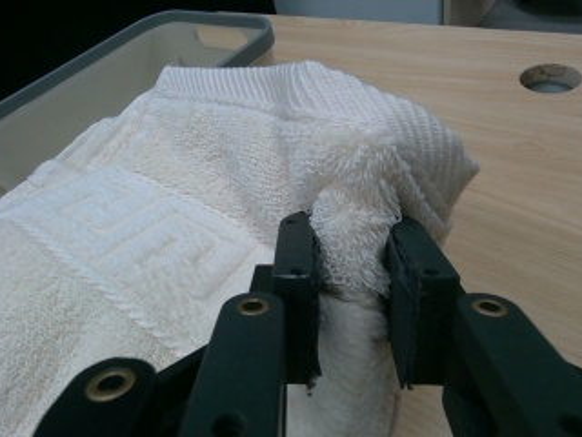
the spot at pixel (577, 330) camera distance:
7.7 inches
depth at the grey plastic tub at (37, 117):
15.6 inches
